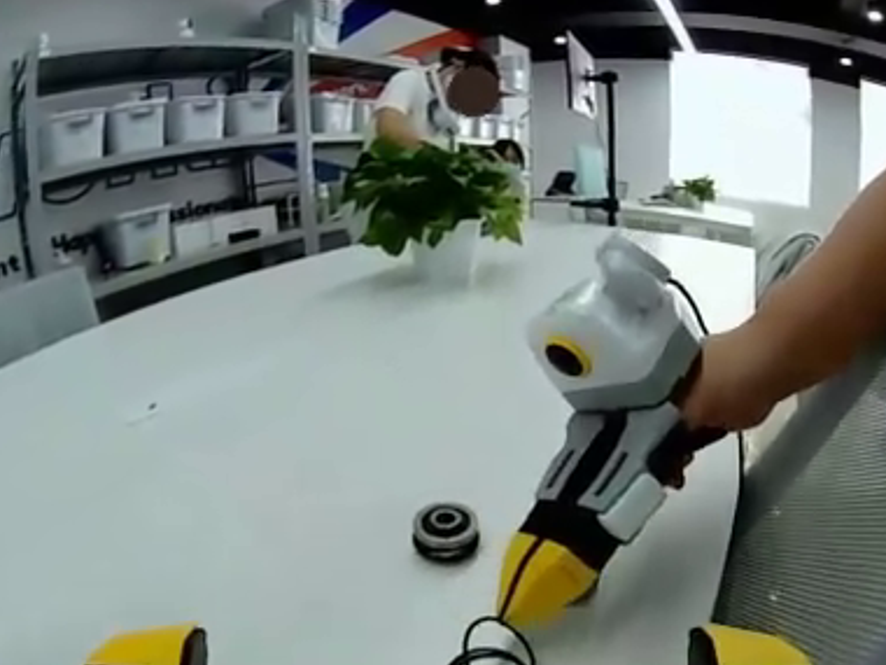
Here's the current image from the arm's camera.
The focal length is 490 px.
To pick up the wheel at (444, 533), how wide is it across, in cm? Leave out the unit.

4.1

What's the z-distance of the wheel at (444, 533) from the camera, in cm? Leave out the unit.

30.1

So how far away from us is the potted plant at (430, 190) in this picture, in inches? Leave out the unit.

33.8

